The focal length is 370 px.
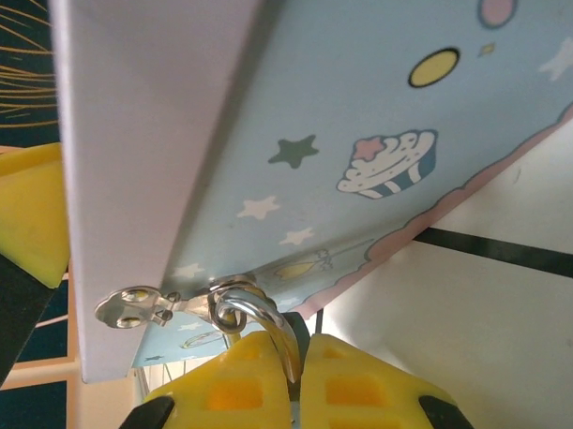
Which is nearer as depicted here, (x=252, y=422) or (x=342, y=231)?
(x=252, y=422)

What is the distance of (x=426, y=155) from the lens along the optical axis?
0.065 m

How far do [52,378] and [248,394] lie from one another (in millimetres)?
716

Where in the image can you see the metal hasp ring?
(222, 305)

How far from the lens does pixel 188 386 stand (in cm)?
6.6

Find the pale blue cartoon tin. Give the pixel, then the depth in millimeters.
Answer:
[362, 114], 54 millimeters

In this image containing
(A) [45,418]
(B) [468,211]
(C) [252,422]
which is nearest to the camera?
(C) [252,422]

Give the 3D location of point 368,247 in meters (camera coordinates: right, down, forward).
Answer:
(0.020, 0.008, 0.093)

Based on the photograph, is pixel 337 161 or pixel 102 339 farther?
pixel 102 339

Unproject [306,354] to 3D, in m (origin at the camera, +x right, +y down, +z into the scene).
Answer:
(0.004, 0.030, 0.079)

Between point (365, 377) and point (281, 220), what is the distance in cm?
3.4

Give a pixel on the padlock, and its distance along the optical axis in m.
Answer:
(270, 327), 0.082 m

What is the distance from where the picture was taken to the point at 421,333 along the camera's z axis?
9.0 centimetres

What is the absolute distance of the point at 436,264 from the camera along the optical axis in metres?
0.086

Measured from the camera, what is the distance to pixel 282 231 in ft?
0.253

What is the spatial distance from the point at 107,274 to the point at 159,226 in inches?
0.67

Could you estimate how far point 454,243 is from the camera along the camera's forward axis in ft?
0.270

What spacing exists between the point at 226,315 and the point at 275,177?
0.044 m

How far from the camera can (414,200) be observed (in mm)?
77

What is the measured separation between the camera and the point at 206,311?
3.69 inches
